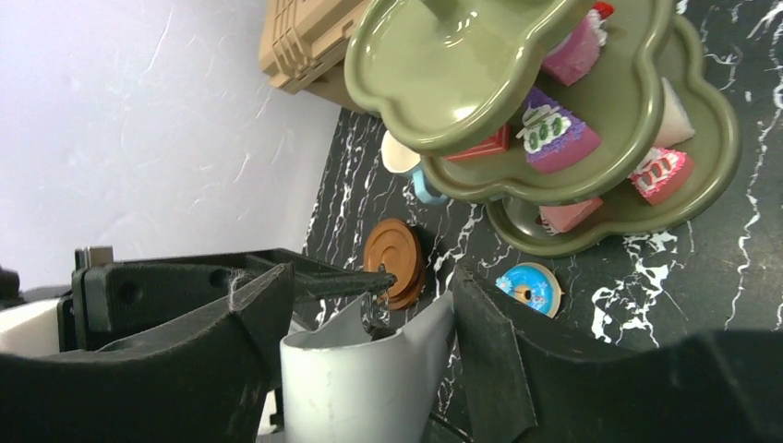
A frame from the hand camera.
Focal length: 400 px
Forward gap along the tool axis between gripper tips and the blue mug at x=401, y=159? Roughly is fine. 29 centimetres
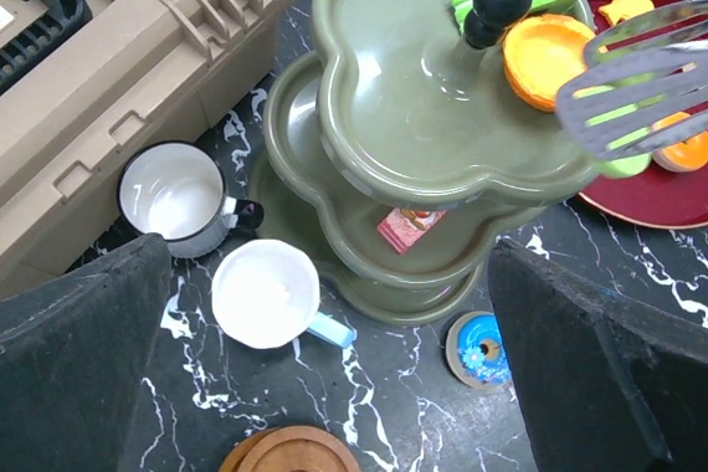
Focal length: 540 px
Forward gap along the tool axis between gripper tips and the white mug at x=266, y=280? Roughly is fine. 12 centimetres
